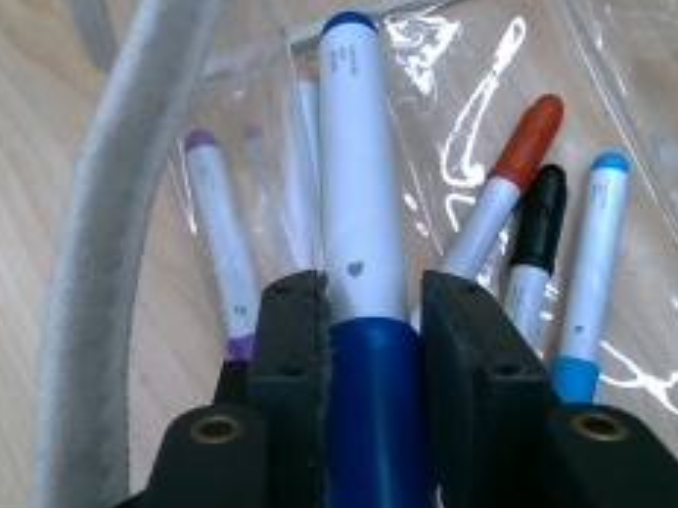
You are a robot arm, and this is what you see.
- deeper of the spot at (60, 4) and the dark blue marker @ (365, 262): The spot at (60, 4)
- nearest to cam (the spot at (4, 394)|the spot at (435, 374)): The spot at (435, 374)
- farther from lens, the spot at (277, 400) or the spot at (638, 212): The spot at (638, 212)
- the spot at (485, 386) depth estimate: 7.7 cm
- range to the spot at (515, 207): 26.5 cm
- 3D dist the dark blue marker @ (365, 262) to the spot at (277, 400): 5.4 cm
